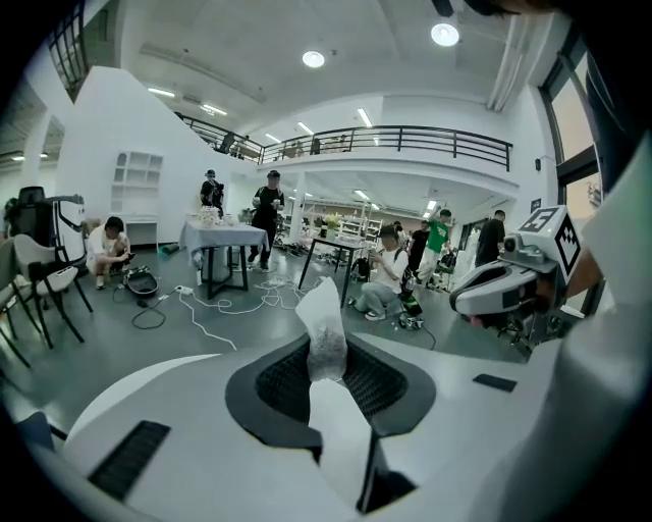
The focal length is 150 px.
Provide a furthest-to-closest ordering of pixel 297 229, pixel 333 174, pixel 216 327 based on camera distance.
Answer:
pixel 297 229, pixel 333 174, pixel 216 327

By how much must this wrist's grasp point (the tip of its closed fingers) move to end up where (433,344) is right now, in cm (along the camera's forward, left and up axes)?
(135.4, -124.9, -95.4)

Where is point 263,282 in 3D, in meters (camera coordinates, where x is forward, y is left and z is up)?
(2.325, 1.010, -0.384)

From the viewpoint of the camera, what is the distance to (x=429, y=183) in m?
3.57

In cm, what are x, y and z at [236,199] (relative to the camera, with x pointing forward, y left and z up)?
(615.4, 408.9, 270.9)

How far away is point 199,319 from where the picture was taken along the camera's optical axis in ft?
3.98

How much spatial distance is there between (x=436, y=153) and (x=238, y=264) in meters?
5.58

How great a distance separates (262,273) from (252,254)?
843mm

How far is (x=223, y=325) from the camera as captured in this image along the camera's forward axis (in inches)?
49.37

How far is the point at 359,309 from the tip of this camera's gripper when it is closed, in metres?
2.06

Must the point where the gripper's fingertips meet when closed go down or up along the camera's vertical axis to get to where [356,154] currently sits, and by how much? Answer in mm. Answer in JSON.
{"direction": "up", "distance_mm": 2981}

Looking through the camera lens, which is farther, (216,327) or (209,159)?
(209,159)

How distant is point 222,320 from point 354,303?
1.67m

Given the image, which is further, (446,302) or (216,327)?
(446,302)

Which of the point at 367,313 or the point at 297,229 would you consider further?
the point at 297,229

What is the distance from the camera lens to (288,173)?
5372 mm

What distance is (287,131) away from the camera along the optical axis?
742.2 cm

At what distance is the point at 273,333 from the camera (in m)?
1.34

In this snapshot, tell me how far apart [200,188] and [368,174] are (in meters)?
4.84

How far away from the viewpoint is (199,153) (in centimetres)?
291.3

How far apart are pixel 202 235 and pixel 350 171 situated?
14.069 feet

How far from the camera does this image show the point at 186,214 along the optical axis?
3.09m

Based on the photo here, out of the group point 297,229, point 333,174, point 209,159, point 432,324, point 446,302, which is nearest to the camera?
point 432,324

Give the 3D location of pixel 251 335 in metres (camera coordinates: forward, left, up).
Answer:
(1.239, 0.693, -0.707)

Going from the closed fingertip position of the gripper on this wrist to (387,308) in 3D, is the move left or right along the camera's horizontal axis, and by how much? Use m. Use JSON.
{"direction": "right", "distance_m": 0.865}

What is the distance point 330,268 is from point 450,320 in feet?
8.92

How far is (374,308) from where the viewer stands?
6.195 feet
